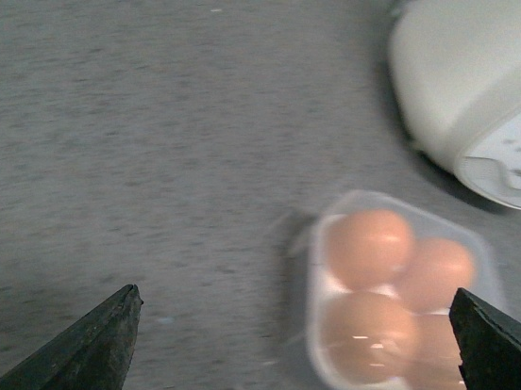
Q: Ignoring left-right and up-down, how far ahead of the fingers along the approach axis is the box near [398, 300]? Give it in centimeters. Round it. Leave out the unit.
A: 6
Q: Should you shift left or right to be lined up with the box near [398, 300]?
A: right
